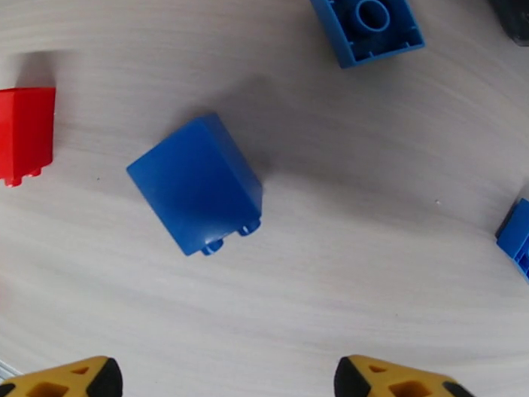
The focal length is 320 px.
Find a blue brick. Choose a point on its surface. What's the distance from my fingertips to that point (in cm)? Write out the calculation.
Where the fingertips would meet: at (240, 377), depth ≈ 9.0 cm
Blue brick: at (198, 182), depth ≈ 10.1 cm
Ahead = object depth - fingertip depth = 10.1 - 9.0 = 1.1 cm
Right of the fingertips ≈ -1.3 cm
Down from the fingertips ≈ -6.1 cm
Total distance = sqrt(ahead^2 + right^2 + down^2) = sqrt(1.1^2 + (-1.3)^2 + (-6.1)^2) = 6.3 cm
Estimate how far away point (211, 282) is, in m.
0.152
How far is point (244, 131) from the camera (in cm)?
12.3
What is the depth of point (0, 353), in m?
0.216
